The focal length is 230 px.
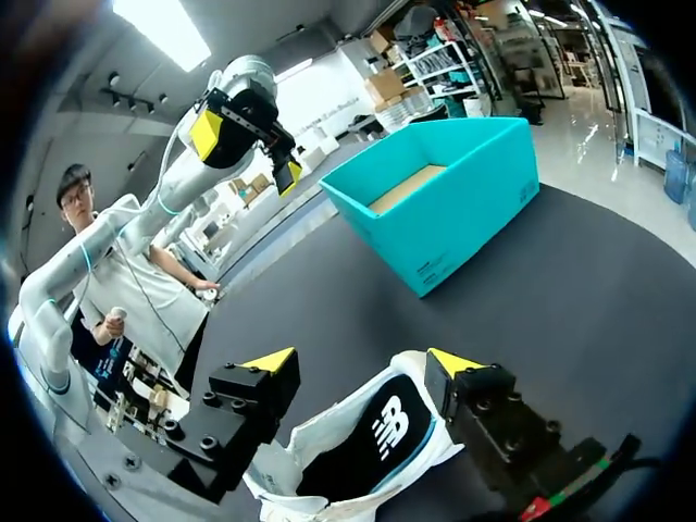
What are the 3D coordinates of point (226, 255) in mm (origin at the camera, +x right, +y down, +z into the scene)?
(-940, -89, 1375)

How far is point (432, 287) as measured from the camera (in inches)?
11.92

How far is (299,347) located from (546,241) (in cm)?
42.5

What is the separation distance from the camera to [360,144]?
1535mm

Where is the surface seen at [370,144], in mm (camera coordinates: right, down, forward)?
(46, -813, 1345)

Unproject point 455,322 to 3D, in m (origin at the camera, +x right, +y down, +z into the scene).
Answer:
(0.110, 0.065, 0.254)

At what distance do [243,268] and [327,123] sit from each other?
3652 mm

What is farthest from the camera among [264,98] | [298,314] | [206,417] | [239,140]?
[298,314]

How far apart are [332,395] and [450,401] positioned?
23.9 centimetres

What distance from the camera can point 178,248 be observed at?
4.915 feet

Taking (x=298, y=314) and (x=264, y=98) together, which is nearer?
(x=264, y=98)

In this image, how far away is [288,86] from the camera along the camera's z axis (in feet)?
10.505

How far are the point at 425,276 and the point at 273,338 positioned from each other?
32.7 cm

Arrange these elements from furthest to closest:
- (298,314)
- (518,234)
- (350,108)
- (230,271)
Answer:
1. (350,108)
2. (230,271)
3. (298,314)
4. (518,234)

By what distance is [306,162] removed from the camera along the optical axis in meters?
1.662

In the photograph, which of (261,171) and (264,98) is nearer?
(264,98)

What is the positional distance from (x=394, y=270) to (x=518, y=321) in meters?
0.212

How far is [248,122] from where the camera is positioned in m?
0.194

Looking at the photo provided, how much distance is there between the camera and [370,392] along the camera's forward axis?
161mm

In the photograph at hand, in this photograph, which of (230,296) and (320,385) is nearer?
(320,385)

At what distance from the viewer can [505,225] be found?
306 millimetres

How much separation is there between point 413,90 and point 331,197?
2492 mm

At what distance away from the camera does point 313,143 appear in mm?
3381
